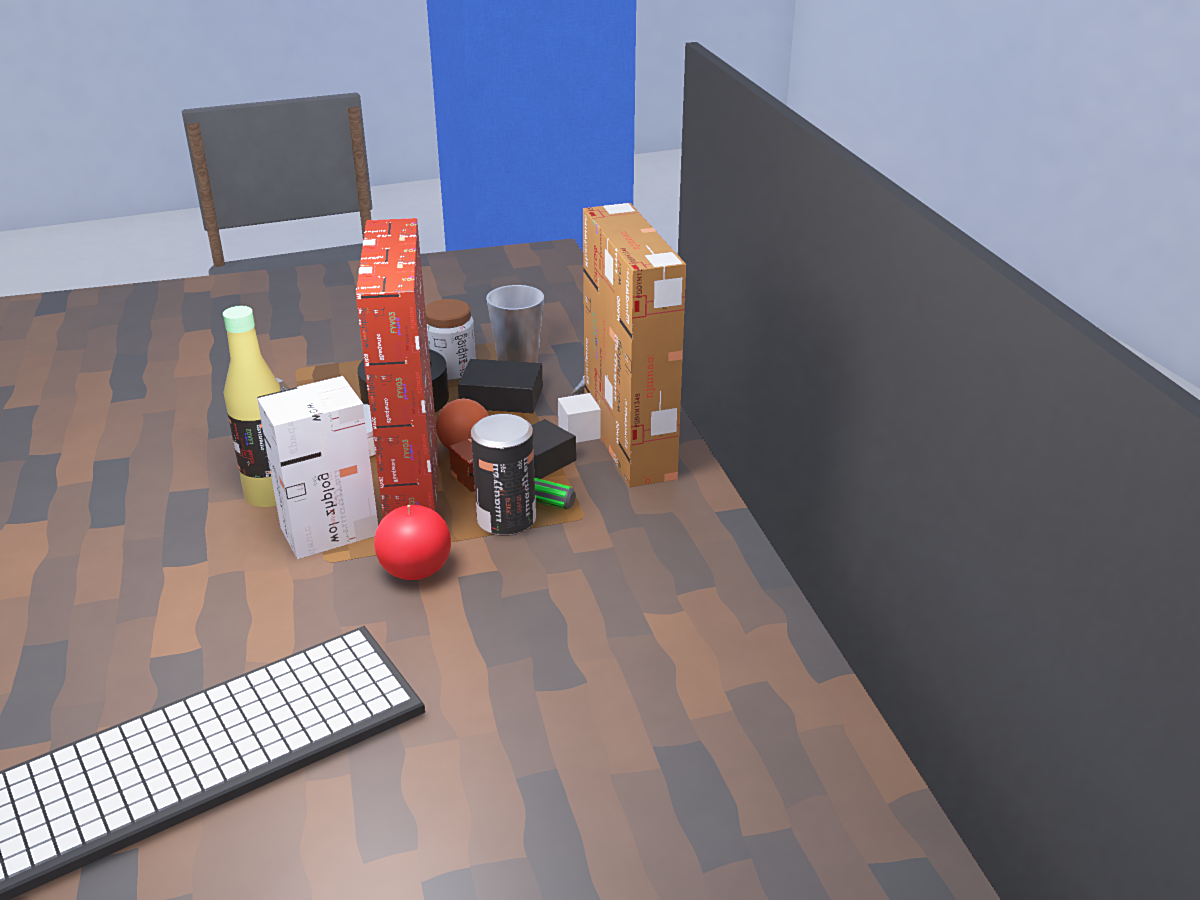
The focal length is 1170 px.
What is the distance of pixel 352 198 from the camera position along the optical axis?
9.825 ft

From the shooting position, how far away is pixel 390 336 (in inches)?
45.27

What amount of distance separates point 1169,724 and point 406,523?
0.72m

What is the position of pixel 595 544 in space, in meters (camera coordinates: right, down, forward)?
(-0.005, 0.103, 1.278)

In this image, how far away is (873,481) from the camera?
1.45 m

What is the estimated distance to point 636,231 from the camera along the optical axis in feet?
4.31

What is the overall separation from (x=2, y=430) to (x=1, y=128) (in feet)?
10.69

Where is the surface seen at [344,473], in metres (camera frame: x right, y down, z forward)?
(-0.269, 0.025, 1.231)

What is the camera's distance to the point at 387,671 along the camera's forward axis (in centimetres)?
108.5

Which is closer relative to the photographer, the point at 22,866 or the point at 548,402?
the point at 22,866

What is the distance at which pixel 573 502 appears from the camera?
1.33 meters

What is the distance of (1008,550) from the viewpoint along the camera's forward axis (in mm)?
1177

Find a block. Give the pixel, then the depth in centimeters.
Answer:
(580, 417), 143.8 centimeters

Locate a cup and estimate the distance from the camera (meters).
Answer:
(516,322), 1.553 meters

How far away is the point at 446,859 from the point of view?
3.044ft

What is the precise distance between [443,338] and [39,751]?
28.48 inches

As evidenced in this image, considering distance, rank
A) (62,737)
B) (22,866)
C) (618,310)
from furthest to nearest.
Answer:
(618,310) > (62,737) > (22,866)

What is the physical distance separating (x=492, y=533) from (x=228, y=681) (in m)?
0.33

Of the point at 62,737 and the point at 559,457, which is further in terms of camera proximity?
the point at 559,457
